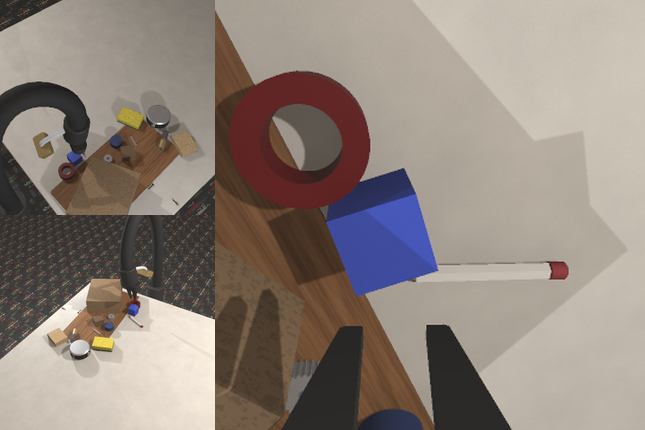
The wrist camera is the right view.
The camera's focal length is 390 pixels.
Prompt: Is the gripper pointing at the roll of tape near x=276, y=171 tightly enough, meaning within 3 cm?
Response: no

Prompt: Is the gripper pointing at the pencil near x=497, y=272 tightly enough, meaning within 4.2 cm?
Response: no

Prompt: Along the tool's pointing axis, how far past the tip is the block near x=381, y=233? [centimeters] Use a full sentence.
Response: Looking down the gripper's axis, the fingertips are behind the block near x=381, y=233 by 4.9 cm.

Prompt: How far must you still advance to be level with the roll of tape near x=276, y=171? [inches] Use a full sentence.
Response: The roll of tape near x=276, y=171 lies ahead of the gripper tips, along the gripper axis, by 2.6 in.

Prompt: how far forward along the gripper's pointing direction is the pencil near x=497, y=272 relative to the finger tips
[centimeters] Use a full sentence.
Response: Along the gripper's pointing direction, the pencil near x=497, y=272 lies ahead of the fingertips by 7.7 cm.

